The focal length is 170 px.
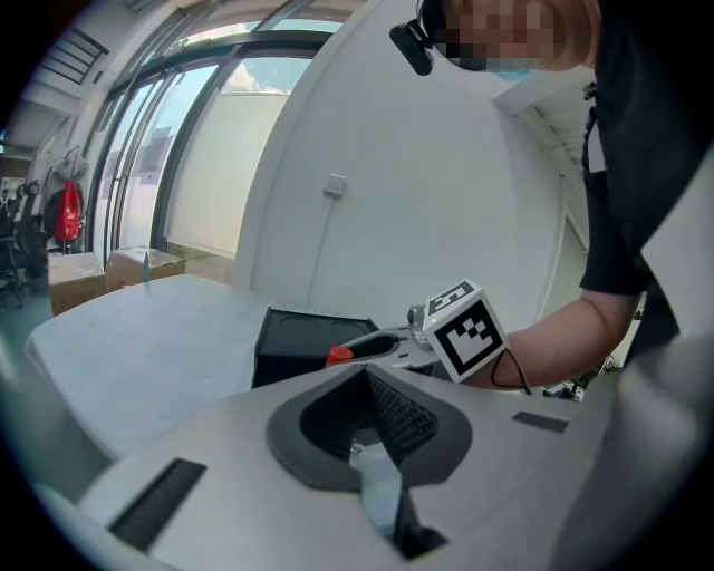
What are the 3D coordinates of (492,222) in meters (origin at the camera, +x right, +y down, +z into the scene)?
(0.830, -0.381, 0.854)

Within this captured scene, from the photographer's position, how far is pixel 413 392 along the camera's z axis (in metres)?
0.068

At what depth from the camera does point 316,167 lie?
66.7cm

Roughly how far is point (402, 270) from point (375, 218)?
0.951 feet

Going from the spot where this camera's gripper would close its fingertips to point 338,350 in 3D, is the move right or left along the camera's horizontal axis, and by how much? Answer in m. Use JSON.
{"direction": "left", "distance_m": 0.035}

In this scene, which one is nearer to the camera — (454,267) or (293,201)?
(293,201)

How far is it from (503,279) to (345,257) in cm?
108.9

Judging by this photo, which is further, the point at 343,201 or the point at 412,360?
the point at 343,201

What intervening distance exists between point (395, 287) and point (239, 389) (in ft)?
2.487

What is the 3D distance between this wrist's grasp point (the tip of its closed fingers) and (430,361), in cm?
7.2

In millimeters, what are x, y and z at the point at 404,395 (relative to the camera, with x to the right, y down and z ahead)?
(21, 51, 67)

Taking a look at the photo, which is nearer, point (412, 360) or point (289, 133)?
point (412, 360)

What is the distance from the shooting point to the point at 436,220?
0.801m

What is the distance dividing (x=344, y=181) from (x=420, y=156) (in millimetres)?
422

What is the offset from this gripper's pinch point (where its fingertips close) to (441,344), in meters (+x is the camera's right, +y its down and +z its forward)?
(0.064, 0.000, 0.025)

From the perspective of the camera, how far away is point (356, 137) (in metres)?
0.656

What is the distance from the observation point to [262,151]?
1.947 feet

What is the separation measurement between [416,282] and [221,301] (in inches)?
33.35

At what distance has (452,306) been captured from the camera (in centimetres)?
14.2

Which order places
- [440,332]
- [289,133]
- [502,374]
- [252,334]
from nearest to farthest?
[440,332]
[502,374]
[252,334]
[289,133]

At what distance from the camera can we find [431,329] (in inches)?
5.35

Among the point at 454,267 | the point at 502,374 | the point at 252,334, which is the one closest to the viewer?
the point at 502,374

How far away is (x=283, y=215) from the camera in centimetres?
69.5

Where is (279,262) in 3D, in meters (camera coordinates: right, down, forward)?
(-0.370, -0.098, 0.737)

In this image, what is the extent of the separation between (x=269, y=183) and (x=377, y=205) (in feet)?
1.663

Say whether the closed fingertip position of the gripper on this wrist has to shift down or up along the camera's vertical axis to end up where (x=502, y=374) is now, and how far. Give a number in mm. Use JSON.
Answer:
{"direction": "down", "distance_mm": 59}

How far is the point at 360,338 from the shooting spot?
237 millimetres
